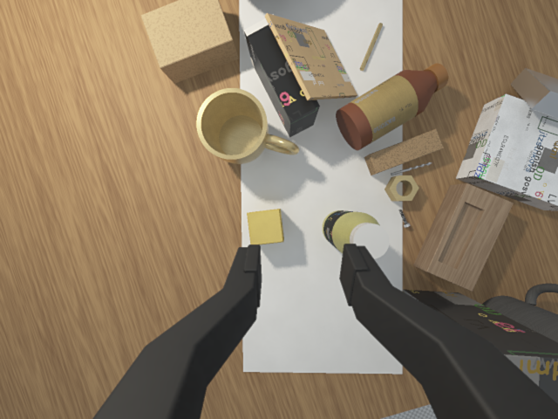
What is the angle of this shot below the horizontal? Roughly 88°
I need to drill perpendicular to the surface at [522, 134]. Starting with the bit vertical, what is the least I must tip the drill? Roughly 0°
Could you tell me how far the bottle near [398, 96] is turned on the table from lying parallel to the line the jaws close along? Roughly 30°
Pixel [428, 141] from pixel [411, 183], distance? Roughly 5.5 centimetres
